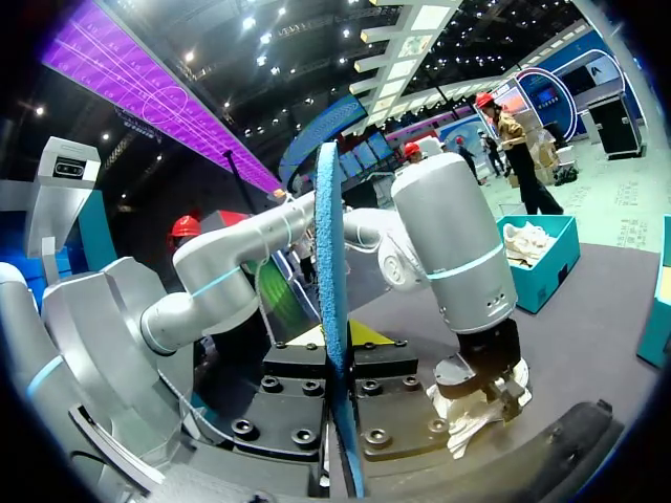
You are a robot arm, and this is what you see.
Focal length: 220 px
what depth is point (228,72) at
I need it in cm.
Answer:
~381.8 cm
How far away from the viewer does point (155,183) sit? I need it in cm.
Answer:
~528.9 cm
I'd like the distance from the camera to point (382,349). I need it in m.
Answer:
~0.085 m
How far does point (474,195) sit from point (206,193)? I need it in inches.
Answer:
~304.6 in
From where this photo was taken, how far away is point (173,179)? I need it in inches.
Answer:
~225.9 in
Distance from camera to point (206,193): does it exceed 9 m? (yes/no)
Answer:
No
